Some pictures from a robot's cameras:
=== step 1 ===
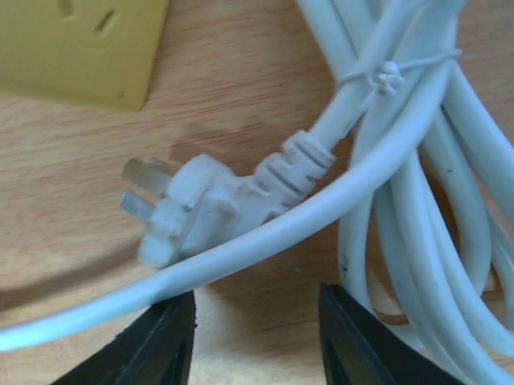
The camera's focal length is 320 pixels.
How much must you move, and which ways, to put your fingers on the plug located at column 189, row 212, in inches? left: 0.7 inches / up: 1.3 inches / back: 0.1 inches
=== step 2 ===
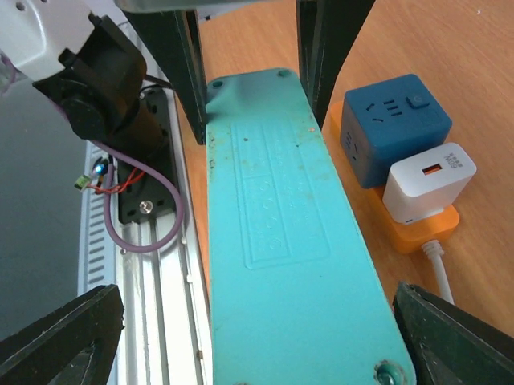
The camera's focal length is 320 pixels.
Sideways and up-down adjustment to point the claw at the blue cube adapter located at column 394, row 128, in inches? right: 3.8 inches / up: 0.6 inches
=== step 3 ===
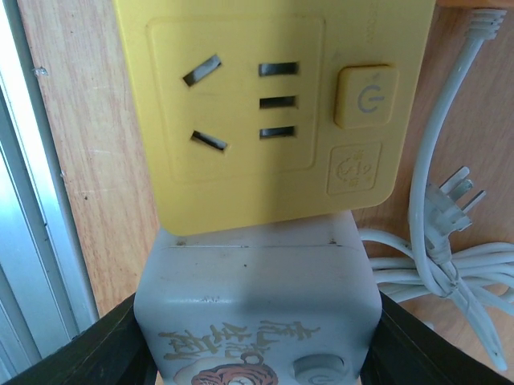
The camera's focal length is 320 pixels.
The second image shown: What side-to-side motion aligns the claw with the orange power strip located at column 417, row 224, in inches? right: 4.9 inches
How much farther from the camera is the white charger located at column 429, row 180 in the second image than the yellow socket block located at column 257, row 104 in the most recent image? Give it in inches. 5.8 inches
